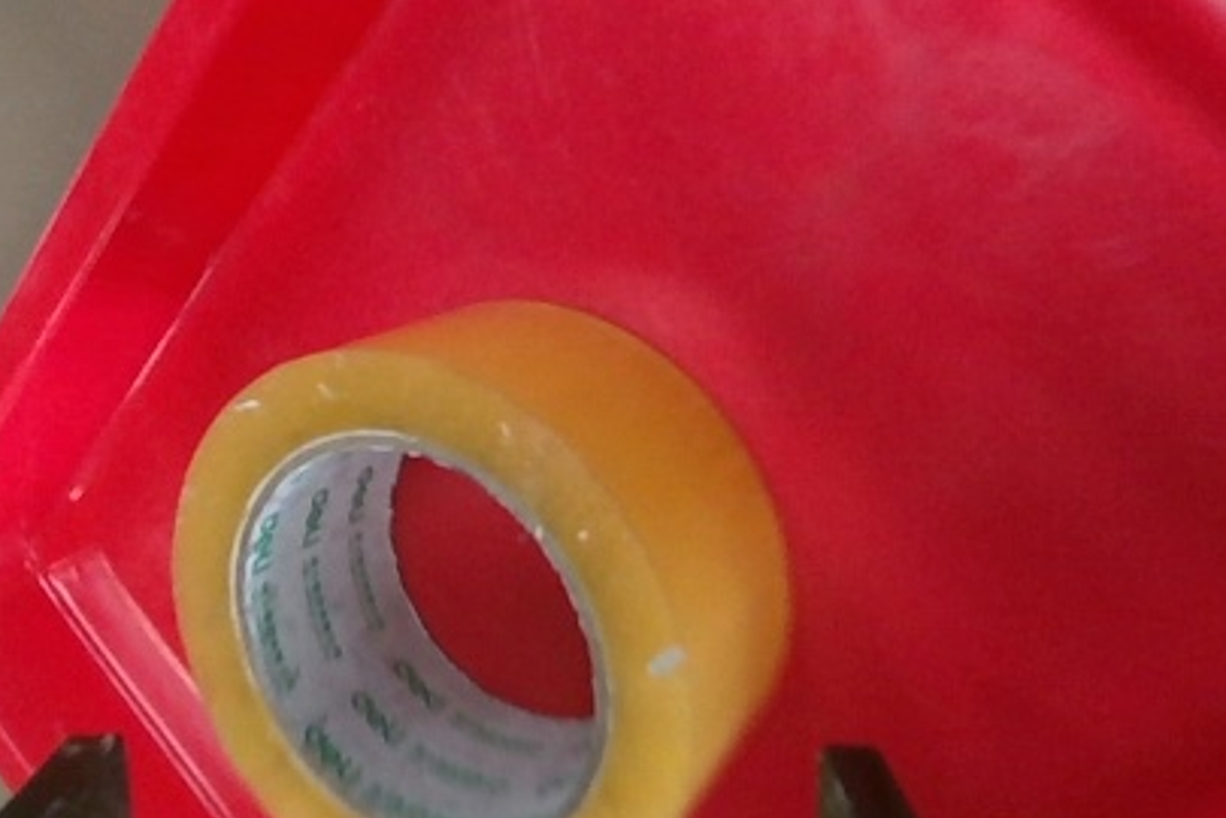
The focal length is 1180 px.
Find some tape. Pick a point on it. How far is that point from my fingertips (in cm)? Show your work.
Where the fingertips would meet: pixel (484, 770), depth ≈ 16.4 cm
Tape: pixel (488, 619), depth ≈ 27.2 cm
Ahead = object depth - fingertip depth = 27.2 - 16.4 = 10.8 cm
Right of the fingertips ≈ -0.6 cm
Down from the fingertips ≈ 0.4 cm
Straight-line distance = sqrt(ahead^2 + right^2 + down^2) = sqrt(10.8^2 + (-0.6)^2 + 0.4^2) = 10.8 cm
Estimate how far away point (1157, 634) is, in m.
0.204
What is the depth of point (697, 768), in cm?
20.2
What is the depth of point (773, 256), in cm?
22.1
